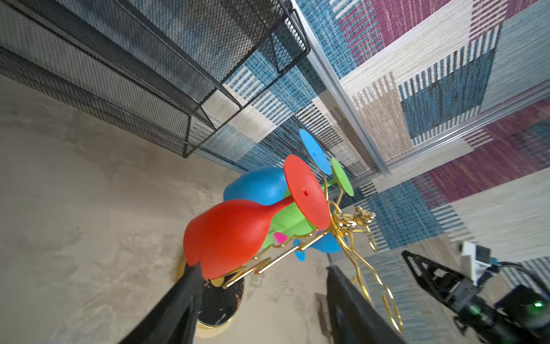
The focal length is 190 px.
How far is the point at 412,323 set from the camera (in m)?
0.68

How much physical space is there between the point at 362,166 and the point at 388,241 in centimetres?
30.8

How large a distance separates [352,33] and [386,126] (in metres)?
0.38

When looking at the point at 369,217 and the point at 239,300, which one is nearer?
the point at 369,217

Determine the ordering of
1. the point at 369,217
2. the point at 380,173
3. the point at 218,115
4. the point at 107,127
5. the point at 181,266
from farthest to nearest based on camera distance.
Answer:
1. the point at 380,173
2. the point at 218,115
3. the point at 107,127
4. the point at 181,266
5. the point at 369,217

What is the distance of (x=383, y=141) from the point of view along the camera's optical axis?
74.0cm

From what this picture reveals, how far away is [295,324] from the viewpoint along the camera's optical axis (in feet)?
1.73

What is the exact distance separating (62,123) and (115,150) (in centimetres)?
8.2

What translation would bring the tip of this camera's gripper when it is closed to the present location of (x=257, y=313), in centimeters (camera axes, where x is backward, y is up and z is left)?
(-35.7, -27.2, 1.4)

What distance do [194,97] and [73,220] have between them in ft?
0.95

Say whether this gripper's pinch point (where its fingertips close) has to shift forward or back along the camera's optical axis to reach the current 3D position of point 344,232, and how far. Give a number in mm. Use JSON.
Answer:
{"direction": "forward", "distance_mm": 165}

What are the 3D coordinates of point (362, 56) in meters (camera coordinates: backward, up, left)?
(-0.448, 0.239, -0.231)

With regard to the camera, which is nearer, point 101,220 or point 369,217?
point 369,217

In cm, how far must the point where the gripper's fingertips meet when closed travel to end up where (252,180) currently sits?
22.5

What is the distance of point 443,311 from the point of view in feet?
2.09

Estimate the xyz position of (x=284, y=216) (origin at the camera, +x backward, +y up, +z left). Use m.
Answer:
(-0.383, -0.094, -0.039)

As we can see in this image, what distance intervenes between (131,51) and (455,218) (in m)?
1.05

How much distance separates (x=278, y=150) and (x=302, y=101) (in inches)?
7.85

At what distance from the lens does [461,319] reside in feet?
1.29

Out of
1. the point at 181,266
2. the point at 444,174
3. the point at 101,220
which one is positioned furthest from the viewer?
the point at 444,174

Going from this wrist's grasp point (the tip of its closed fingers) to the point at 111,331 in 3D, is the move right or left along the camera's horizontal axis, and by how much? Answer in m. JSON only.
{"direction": "left", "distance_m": 0.206}

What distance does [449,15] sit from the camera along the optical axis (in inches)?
15.79

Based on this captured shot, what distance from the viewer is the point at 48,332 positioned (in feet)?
0.73

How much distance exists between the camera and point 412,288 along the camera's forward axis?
0.70 metres

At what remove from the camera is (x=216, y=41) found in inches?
14.83

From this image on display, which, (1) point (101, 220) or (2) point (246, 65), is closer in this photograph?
(1) point (101, 220)

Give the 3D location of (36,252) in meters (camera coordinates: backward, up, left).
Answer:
(-0.243, -0.103, 0.288)
